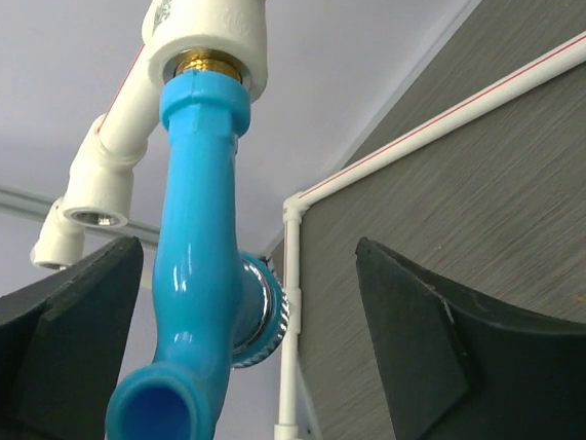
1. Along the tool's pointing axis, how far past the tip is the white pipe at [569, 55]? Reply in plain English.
Something like 26 centimetres.
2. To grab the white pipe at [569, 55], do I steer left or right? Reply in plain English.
The white pipe at [569, 55]? right.
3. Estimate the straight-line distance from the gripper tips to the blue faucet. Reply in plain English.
I estimate 6 centimetres.
